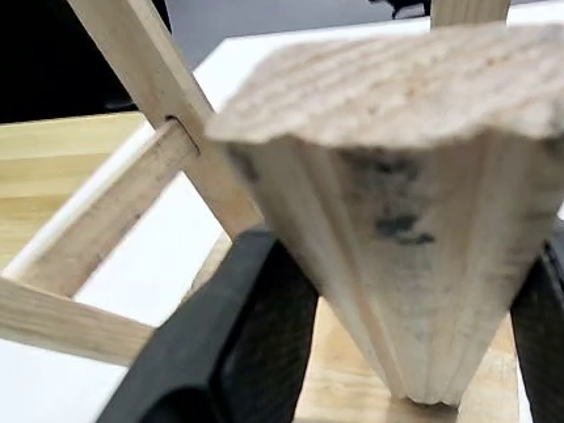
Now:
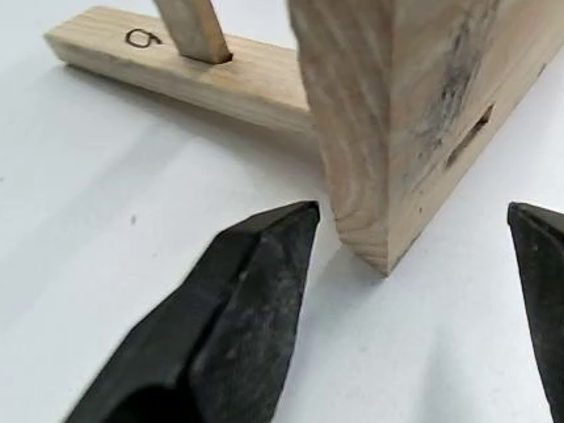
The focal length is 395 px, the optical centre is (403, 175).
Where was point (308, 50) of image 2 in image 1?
moved
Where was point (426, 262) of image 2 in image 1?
out of view
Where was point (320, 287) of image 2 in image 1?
out of view
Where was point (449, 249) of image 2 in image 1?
out of view
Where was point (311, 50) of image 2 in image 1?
moved
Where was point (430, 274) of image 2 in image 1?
out of view
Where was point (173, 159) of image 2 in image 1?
out of view
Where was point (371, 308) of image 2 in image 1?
out of view
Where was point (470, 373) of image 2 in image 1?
out of view
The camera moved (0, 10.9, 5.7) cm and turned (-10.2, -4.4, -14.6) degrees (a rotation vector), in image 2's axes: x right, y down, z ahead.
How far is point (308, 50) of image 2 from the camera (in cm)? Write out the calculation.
Same point in image 1: it moved, so can't triangulate
Depth by eye ≈ 7.2 cm
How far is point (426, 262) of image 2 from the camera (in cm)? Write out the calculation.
Same point in image 1: out of view, so can't triangulate
Depth by eye ≈ 14.7 cm
